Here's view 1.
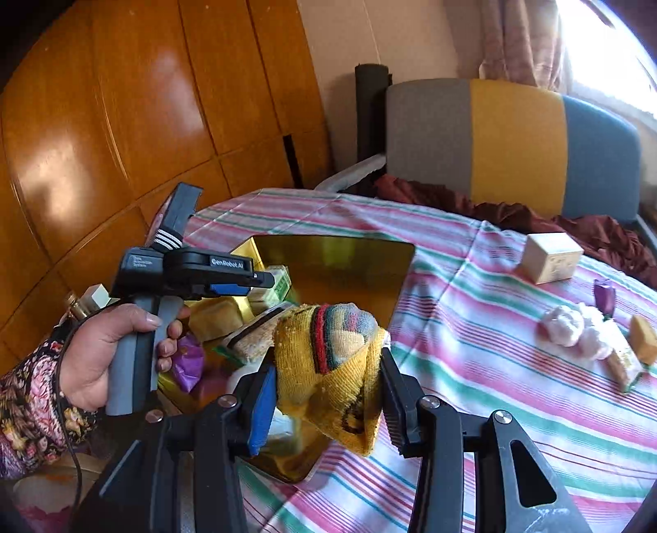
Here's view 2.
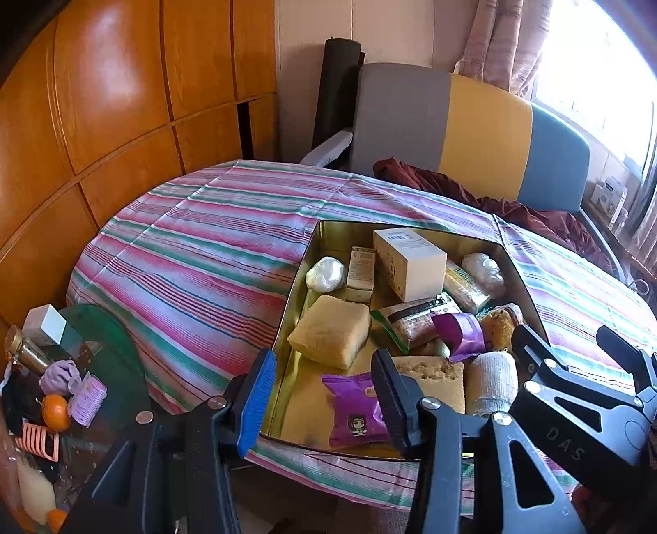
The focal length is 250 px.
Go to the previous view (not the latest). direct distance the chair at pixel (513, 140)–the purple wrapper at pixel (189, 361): 105.7 cm
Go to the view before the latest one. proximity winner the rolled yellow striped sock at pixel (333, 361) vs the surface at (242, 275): The rolled yellow striped sock at pixel (333, 361)
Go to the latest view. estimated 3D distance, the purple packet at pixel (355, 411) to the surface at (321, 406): 4.8 cm
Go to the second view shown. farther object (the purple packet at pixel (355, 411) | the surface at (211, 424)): The purple packet at pixel (355, 411)
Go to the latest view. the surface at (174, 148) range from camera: 65.3 cm
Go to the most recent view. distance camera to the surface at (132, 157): 51.1 cm
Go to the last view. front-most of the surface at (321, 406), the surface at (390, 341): The surface at (321, 406)
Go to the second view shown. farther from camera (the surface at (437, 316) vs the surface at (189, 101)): The surface at (189, 101)
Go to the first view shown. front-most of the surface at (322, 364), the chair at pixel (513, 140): The surface at (322, 364)
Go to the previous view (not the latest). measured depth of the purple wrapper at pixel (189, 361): 22.9 cm
